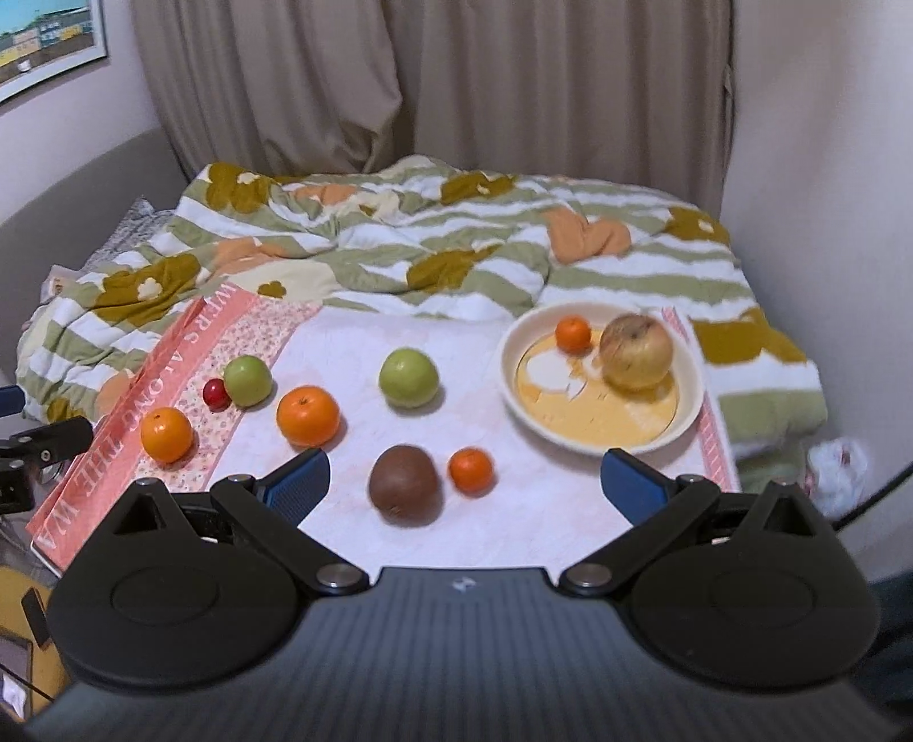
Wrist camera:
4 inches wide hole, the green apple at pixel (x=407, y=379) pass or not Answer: yes
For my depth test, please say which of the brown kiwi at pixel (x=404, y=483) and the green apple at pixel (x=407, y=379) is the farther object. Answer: the green apple
